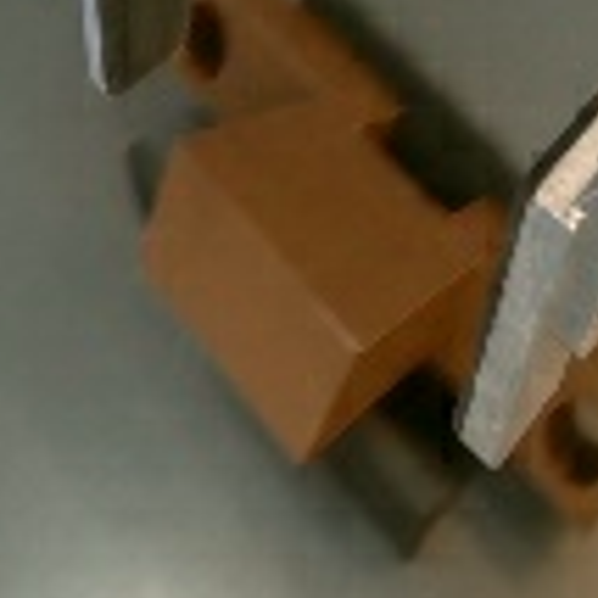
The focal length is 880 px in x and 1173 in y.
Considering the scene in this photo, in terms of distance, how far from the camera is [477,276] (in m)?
0.254

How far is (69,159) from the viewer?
32.2cm

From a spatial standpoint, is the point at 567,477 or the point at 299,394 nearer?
the point at 299,394

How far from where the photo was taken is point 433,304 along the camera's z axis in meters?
0.232

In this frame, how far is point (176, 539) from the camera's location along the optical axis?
10.94 inches

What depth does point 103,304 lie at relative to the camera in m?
0.303

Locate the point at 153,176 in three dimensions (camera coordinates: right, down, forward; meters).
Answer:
(-0.044, -0.027, 0.263)

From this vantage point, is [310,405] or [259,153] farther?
[259,153]

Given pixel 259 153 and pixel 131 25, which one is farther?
pixel 259 153

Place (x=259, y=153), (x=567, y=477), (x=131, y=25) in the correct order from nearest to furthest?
(x=131, y=25), (x=259, y=153), (x=567, y=477)

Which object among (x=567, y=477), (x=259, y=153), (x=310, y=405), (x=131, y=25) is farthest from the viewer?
(x=567, y=477)

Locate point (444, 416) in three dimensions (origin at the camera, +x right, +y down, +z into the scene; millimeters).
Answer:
(42, 26, 258)

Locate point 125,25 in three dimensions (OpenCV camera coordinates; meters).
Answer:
(-0.033, -0.039, 0.169)

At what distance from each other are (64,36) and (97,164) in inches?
1.81

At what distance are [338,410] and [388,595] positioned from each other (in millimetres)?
82

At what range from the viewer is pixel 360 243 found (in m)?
0.226

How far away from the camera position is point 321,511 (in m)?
0.280

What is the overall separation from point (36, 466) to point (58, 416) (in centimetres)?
1.5

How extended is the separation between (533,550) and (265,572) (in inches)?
3.33

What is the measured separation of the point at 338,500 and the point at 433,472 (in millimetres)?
52

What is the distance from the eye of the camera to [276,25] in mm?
284

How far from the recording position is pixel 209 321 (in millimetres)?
219

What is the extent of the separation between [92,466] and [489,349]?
18.8 centimetres
